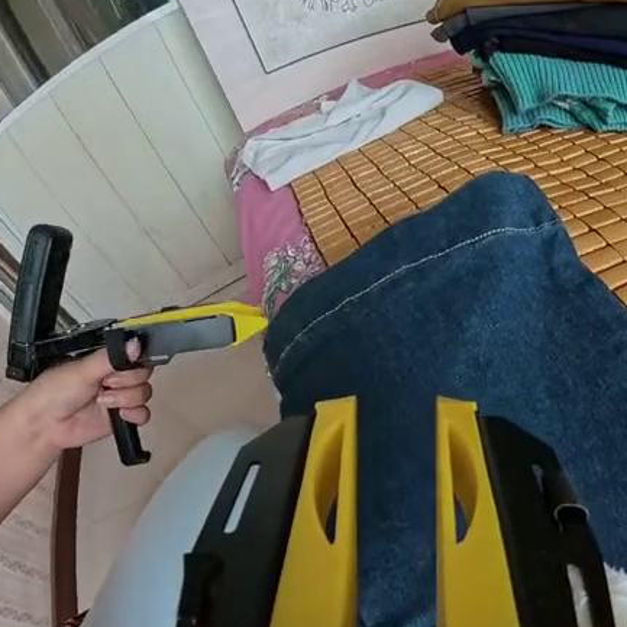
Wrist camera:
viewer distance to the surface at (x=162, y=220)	140.1 cm.
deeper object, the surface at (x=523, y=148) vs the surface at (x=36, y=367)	The surface at (x=523, y=148).
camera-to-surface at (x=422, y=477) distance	23.0 cm.
